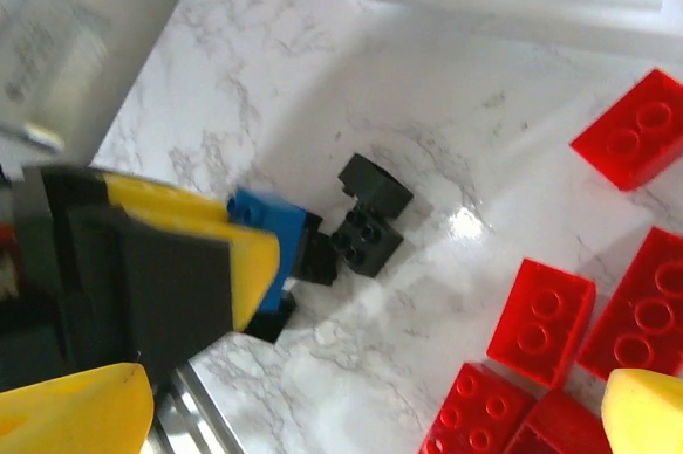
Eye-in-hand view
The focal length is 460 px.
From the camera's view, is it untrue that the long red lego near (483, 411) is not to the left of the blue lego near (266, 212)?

no

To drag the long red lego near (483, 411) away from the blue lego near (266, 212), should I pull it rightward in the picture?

yes

